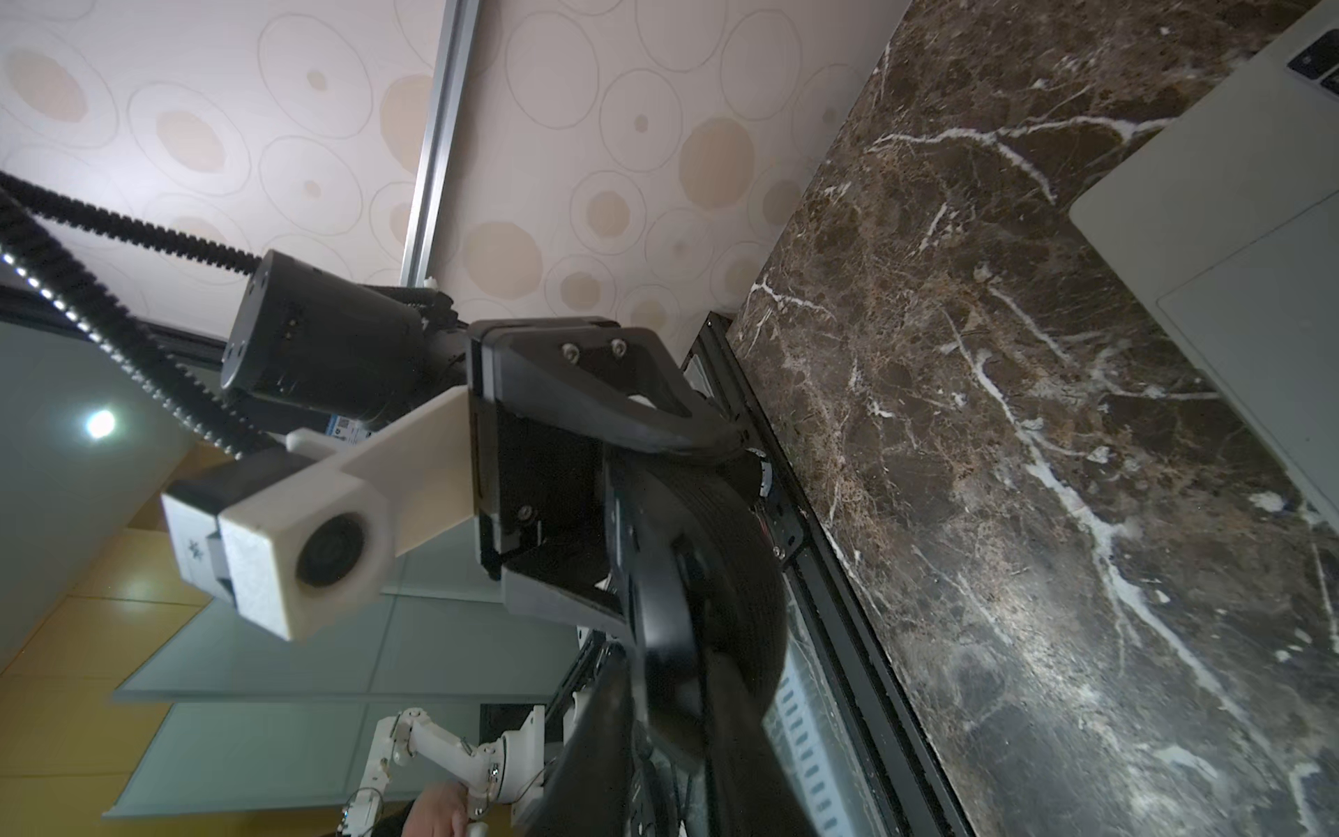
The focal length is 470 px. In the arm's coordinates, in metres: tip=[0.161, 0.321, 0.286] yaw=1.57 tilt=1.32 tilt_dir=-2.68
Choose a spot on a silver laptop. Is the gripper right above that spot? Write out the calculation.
Silver laptop: at (1211, 219)
Going straight down, the gripper lands at: (750, 688)
Offset right in the picture: about 0.103 m
Offset up in the picture: about 0.202 m
Picture right, in the arm's axes = (cos(yaw), sin(yaw)) = (cos(1.57), sin(1.57)) = (0.001, 1.000)
Picture up, in the arm's axes = (-sin(yaw), cos(yaw)) = (-1.000, 0.001)
Move = offset right * picture right + offset up * picture up = 0.103 * (0.001, 1.000) + 0.202 * (-1.000, 0.001) = (-0.202, 0.103) m
New position = tip + move = (0.161, 0.321) + (-0.202, 0.103) = (-0.041, 0.424) m
Length of the move = sqrt((-0.202)^2 + 0.103^2) = 0.227 m
Lined up (within 0.02 m)? 0.227 >= 0.02, so no
